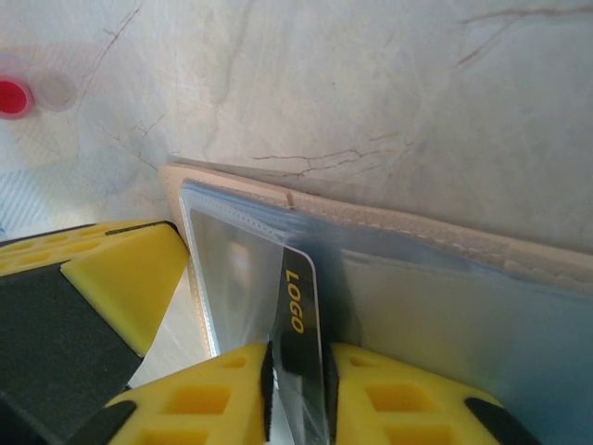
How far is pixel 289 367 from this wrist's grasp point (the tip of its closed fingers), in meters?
0.004

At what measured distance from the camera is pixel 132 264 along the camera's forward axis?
0.362ft

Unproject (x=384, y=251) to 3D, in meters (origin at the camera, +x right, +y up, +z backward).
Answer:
(0.019, -0.006, -0.074)

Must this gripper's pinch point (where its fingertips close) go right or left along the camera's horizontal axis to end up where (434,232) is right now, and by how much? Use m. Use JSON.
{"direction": "right", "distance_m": 0.024}

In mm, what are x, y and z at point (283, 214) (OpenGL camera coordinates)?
(-2, 2, -88)

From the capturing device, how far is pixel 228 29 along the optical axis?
0.08m

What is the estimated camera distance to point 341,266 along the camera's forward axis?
0.08 m

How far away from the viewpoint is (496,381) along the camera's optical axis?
6.6cm

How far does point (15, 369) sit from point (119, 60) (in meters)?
0.09

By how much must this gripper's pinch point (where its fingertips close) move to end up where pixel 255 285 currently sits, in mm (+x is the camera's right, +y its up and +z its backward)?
(-12, 18, -11)

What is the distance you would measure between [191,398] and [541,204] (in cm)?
6.9

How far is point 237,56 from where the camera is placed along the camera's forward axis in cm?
8.0

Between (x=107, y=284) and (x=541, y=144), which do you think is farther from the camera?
(x=107, y=284)

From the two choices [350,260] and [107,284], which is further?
[107,284]

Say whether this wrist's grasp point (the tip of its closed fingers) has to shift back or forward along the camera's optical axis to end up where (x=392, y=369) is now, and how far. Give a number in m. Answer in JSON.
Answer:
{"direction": "back", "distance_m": 0.019}

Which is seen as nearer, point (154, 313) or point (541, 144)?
point (541, 144)

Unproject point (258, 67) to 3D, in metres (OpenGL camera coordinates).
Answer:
(-0.007, 0.033, -0.077)

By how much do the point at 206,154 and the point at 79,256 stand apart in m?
0.04

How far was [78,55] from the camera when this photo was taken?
5.24 inches

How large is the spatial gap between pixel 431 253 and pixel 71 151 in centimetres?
18.4

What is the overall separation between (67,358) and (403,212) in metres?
0.10

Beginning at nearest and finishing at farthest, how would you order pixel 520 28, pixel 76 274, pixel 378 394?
pixel 520 28 < pixel 378 394 < pixel 76 274

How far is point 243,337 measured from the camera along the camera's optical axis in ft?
0.40

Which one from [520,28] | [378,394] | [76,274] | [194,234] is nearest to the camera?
[520,28]

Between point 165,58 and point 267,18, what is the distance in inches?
1.59

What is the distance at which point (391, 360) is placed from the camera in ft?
0.25

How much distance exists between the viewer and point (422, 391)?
6.8 centimetres
